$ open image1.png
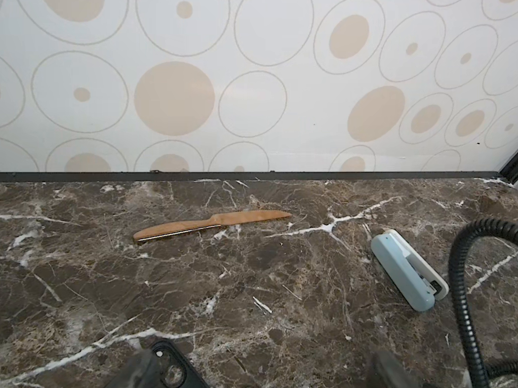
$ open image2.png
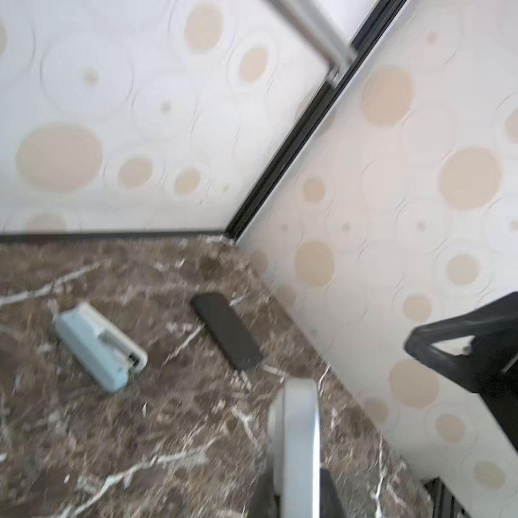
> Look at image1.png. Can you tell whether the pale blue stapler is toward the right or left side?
Right.
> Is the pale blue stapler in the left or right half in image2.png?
Left.
